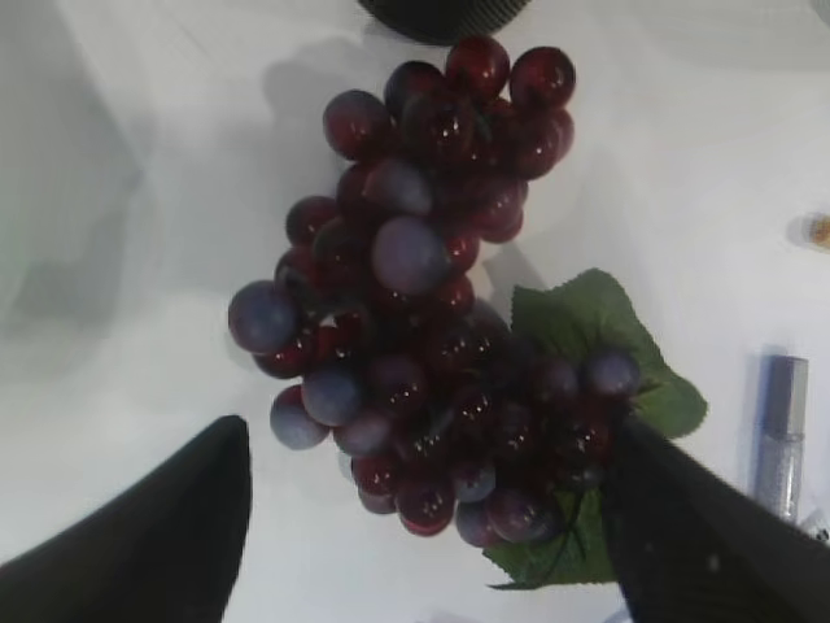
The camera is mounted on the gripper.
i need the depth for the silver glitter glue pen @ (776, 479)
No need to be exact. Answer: That's 0.26 meters.
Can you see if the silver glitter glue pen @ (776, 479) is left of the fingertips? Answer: No.
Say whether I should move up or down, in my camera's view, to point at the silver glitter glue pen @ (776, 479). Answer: It's down.
